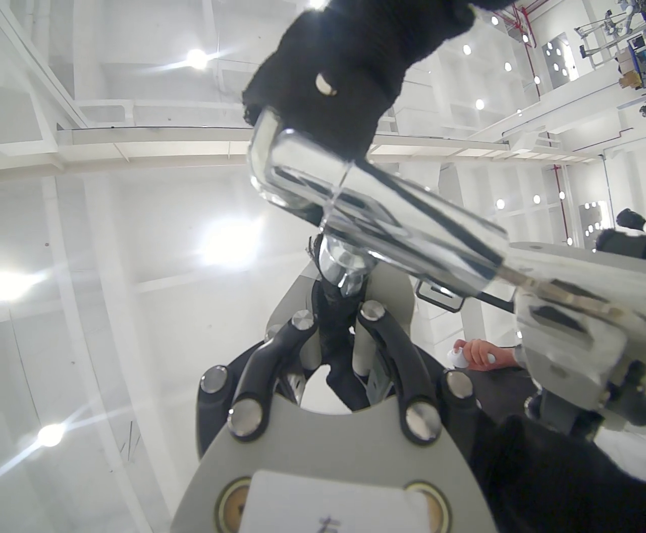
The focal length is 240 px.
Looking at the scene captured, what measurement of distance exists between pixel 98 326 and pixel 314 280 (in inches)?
179.26

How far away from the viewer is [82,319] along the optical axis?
306.2 cm

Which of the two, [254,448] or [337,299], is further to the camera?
[337,299]

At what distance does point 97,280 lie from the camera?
3.160m

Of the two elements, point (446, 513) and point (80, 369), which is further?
point (80, 369)

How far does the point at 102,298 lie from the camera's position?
317.2 centimetres

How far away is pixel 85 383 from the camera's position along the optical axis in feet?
10.010

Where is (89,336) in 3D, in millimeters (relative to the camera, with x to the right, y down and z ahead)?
(-3368, 1127, 3094)

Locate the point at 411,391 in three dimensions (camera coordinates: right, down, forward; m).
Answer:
(0.021, 0.035, 0.062)

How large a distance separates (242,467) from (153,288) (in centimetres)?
425.0

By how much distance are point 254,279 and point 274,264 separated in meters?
0.396

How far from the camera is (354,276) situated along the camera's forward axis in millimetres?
98

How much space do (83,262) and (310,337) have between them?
15.003 ft

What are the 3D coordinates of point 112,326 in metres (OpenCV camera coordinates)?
(-3.078, 0.999, 3.194)

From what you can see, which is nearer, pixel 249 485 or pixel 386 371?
pixel 249 485

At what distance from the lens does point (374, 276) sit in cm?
10.5

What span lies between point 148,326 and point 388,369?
433.7 centimetres

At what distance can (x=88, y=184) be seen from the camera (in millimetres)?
3171

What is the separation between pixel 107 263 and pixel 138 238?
0.523 meters

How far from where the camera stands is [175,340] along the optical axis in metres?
3.456

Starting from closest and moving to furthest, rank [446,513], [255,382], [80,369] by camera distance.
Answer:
1. [446,513]
2. [255,382]
3. [80,369]

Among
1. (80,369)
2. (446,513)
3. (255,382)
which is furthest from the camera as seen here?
(80,369)

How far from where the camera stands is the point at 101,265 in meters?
3.189
